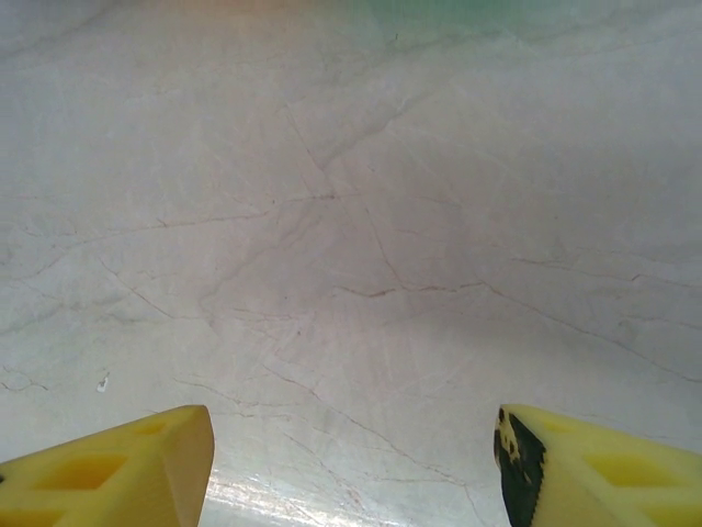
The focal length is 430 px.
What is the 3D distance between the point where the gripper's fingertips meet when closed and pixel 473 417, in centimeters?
11.0

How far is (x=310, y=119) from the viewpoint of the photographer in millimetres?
224

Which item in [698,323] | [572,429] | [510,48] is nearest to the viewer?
[572,429]

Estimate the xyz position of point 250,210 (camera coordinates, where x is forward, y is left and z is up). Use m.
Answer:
(0.225, 0.050, 0.029)

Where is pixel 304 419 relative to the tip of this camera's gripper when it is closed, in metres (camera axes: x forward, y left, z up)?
(0.109, 0.021, -0.038)

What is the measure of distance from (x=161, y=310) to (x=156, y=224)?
0.157 feet

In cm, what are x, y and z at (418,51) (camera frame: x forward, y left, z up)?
(21.4, -3.6, 10.7)

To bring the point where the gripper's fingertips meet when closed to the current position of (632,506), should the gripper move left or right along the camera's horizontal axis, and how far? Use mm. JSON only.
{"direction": "right", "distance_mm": 35}

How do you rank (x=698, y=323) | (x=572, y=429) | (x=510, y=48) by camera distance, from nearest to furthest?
(x=572, y=429) → (x=698, y=323) → (x=510, y=48)

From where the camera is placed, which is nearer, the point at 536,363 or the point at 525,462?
the point at 525,462

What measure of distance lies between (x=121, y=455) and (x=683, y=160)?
0.221 m

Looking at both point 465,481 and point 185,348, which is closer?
point 465,481

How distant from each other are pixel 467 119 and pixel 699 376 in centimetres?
14.3

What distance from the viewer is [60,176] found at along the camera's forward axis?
0.854ft

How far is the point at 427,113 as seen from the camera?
0.209 metres

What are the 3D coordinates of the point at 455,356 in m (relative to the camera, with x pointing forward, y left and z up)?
(0.190, -0.048, -0.040)

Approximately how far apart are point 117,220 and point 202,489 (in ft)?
0.654

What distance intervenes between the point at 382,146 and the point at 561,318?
11.3cm

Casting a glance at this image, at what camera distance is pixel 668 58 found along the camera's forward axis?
0.185 metres

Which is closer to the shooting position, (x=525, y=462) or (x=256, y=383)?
(x=525, y=462)

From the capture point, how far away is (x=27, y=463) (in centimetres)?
6.7

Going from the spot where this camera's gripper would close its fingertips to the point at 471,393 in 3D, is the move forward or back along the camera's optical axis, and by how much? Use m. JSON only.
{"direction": "forward", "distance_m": 0.093}

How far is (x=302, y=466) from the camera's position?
0.199 meters

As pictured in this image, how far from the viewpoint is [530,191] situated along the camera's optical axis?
0.629 feet

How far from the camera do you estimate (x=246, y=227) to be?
224 millimetres

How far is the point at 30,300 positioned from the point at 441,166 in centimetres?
24.7

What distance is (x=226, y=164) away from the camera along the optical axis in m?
0.233
